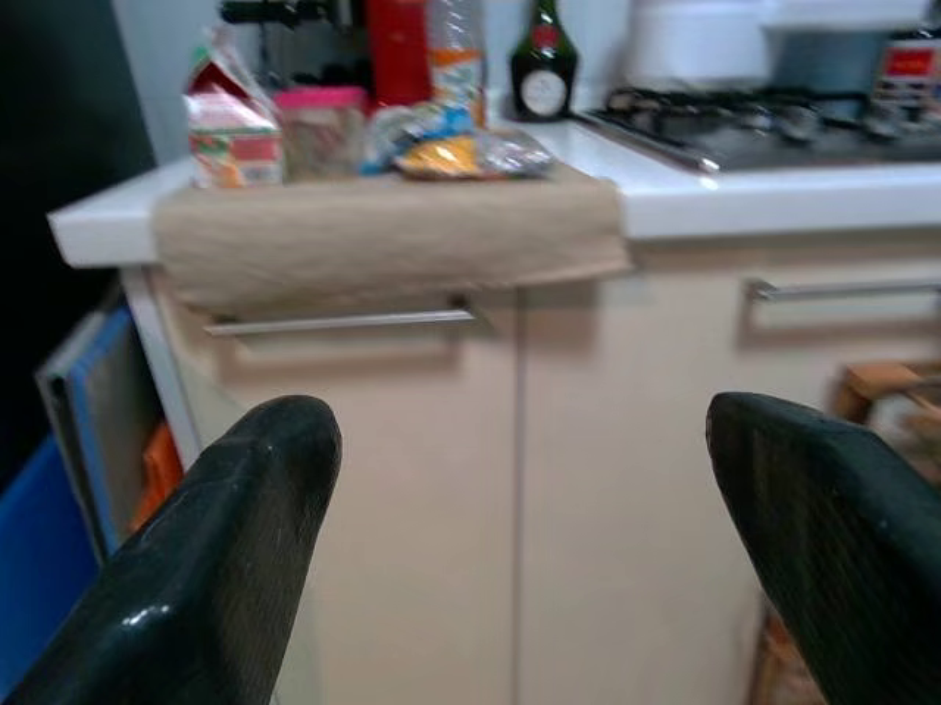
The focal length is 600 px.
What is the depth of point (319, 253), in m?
0.41
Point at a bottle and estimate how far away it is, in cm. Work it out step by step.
Location: (544, 65)
Edge pixels: (514, 55), (577, 67)
Span in the image = sqrt((577 - 514)**2 + (67 - 55)**2) = 64 px
True span ~ 8.9 cm
Depth = focal length * true span / span in the image = 600 * 8.9 / 64 = 83.4 cm
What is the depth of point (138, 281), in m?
0.43
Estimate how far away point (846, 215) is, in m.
0.45
